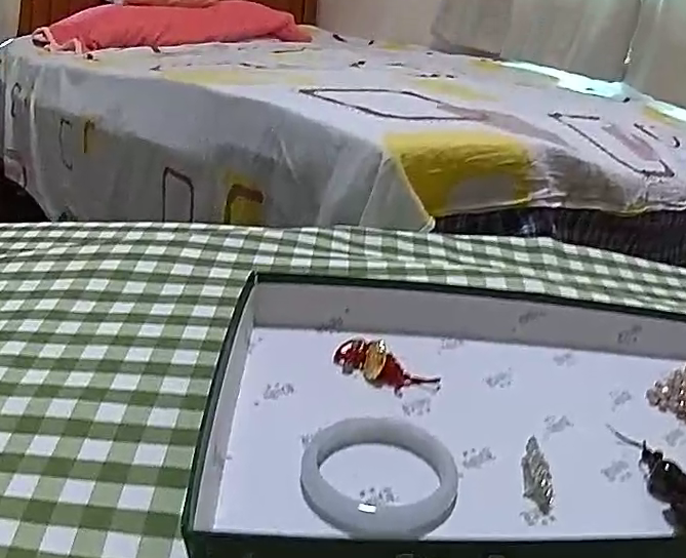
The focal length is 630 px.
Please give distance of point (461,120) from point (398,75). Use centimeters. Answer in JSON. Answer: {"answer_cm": 46.4}
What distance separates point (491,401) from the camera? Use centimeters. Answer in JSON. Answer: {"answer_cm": 33.2}
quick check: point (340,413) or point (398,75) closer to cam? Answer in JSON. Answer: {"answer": "point (340,413)"}
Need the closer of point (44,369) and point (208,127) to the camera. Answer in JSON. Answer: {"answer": "point (44,369)"}
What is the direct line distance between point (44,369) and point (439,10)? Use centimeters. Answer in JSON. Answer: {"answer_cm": 223.7}
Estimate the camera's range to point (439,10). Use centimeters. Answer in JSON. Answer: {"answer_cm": 223.5}
